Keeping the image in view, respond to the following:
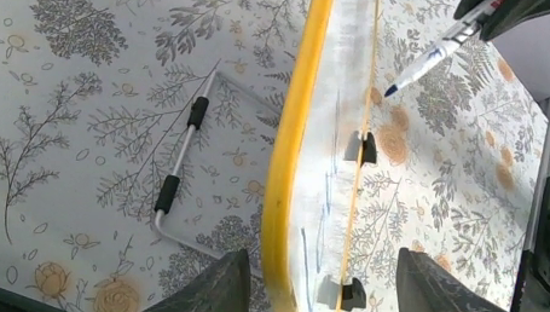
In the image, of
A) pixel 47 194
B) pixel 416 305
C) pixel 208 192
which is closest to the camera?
pixel 416 305

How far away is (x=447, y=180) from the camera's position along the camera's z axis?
1.922ft

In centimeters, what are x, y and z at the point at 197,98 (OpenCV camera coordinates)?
(-5.9, -4.4, 41.7)

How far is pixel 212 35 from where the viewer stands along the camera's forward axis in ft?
1.505

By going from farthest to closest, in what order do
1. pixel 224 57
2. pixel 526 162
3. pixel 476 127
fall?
pixel 526 162 > pixel 476 127 > pixel 224 57

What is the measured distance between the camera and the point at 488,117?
0.706 m

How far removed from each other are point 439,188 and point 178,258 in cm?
32.9

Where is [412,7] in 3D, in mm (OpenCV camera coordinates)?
(185, -197, 692)

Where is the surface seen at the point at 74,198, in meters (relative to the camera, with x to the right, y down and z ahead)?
(-0.123, 0.027, 0.335)

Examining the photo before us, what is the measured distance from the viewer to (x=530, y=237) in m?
0.647

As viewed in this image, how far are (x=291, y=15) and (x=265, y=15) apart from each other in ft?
0.119

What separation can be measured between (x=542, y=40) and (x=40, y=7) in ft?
2.523

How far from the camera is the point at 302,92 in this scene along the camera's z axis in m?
0.137

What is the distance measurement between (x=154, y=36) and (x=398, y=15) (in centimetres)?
35.6

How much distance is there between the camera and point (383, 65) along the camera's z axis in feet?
1.958

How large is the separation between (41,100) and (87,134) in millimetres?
33

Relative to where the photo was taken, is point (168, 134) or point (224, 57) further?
point (224, 57)

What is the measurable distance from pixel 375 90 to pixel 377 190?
0.405 feet

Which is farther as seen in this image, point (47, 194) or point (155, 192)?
point (155, 192)

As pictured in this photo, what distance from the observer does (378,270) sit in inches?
18.26

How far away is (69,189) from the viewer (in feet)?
1.100

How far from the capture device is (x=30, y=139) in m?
0.335

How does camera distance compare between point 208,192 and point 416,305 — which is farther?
point 208,192
